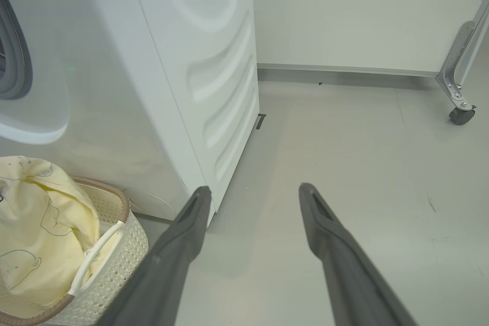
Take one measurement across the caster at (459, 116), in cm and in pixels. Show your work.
Real size ~ 6.5 cm
Opposite edges: (449, 115), (471, 118)
Size in pixels = sqrt((471 - 449)**2 + (118 - 115)**2) = 22 px
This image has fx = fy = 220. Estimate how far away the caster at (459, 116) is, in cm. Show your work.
Depth = focal length * real size / size in pixels = 220 * 6.5 / 22 = 65.0 cm
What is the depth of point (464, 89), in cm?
81.9
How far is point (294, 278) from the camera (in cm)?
40.7
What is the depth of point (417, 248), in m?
0.44
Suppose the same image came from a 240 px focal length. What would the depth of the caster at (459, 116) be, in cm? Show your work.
Depth = focal length * real size / size in pixels = 240 * 6.5 / 22 = 70.9 cm
